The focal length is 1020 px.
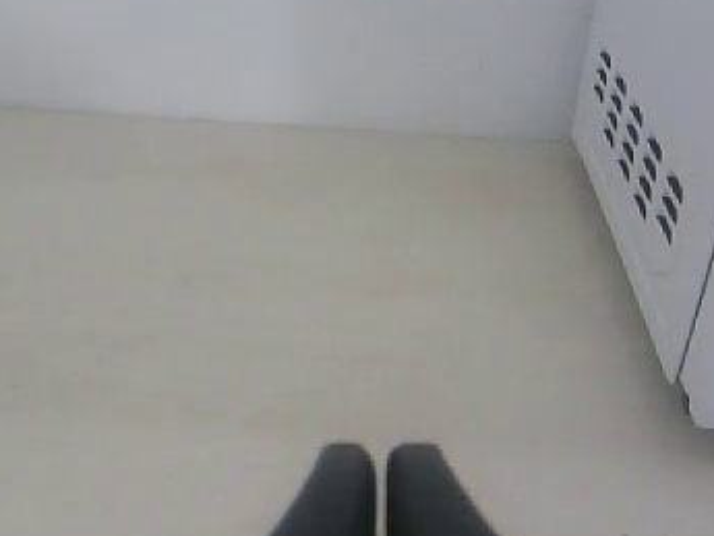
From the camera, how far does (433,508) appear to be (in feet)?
0.312

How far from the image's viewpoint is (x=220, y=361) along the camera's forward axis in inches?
18.35

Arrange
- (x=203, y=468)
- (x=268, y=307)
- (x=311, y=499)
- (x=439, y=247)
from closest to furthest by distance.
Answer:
1. (x=311, y=499)
2. (x=203, y=468)
3. (x=268, y=307)
4. (x=439, y=247)

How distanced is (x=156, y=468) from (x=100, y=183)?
262mm

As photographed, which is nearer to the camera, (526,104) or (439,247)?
(439,247)

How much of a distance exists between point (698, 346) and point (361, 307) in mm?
169

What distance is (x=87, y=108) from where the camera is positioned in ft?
2.300

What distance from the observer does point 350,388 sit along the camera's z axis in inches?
17.83

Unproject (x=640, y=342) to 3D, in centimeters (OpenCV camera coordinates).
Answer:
(14.0, 3.7, 49.7)

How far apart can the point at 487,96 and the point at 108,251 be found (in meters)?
0.282

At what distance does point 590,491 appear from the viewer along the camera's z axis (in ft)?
1.322

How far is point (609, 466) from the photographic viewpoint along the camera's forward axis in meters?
0.416

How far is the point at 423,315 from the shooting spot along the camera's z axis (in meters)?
0.508

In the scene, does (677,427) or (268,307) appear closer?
(677,427)

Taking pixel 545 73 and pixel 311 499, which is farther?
pixel 545 73

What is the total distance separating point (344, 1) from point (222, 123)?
0.396 feet

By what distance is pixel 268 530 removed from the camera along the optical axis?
1.233ft

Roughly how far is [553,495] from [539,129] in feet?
1.168

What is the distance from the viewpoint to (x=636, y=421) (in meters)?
0.444

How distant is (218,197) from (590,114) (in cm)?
23.1

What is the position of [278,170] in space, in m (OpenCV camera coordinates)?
(-0.049, -0.061, 0.645)

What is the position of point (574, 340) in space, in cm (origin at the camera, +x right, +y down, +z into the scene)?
(10.7, 3.6, 49.6)

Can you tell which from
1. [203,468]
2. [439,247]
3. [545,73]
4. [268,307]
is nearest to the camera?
[203,468]
